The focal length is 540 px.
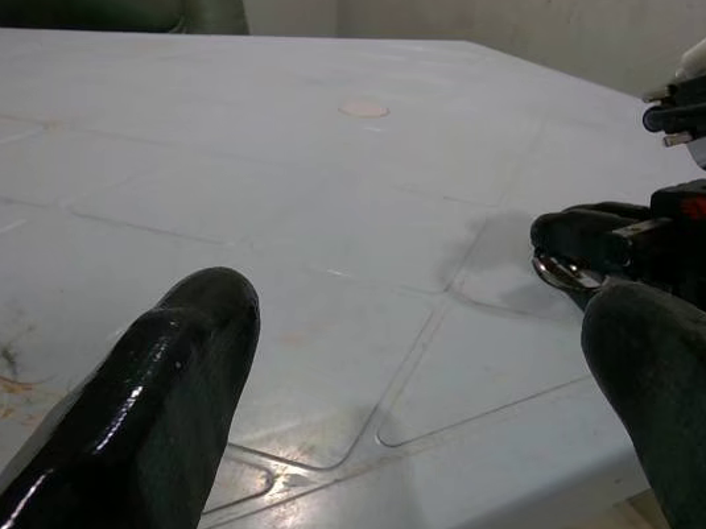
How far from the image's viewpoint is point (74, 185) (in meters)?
0.34

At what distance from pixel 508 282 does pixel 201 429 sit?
220 millimetres

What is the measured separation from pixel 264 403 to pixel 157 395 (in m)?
0.14

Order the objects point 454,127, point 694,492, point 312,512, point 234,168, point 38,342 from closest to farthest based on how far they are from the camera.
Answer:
point 694,492 < point 312,512 < point 38,342 < point 234,168 < point 454,127

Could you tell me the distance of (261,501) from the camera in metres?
0.16

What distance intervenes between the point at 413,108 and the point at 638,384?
49.1 cm

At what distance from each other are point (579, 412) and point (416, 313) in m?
0.08

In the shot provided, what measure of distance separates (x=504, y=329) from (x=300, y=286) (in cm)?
9.7

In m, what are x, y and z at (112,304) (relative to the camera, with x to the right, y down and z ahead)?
(-0.104, 0.017, 0.240)

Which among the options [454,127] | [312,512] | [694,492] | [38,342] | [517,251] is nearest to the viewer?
[694,492]

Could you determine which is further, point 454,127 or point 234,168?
point 454,127

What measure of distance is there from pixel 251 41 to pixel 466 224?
0.57 metres

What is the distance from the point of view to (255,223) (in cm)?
31.2

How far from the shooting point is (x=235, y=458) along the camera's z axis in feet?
0.58

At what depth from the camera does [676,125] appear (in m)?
0.19

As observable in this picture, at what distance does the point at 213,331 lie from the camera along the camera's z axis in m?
0.08

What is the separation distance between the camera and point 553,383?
8.35 inches

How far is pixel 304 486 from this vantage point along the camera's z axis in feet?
0.55

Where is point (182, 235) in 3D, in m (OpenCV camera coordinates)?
(-0.091, -0.016, 0.294)

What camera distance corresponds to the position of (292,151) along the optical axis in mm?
415

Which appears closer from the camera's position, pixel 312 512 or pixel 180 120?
pixel 312 512

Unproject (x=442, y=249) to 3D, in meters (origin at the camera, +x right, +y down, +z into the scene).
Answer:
(0.050, -0.008, 0.298)

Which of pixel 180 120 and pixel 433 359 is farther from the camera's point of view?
pixel 180 120
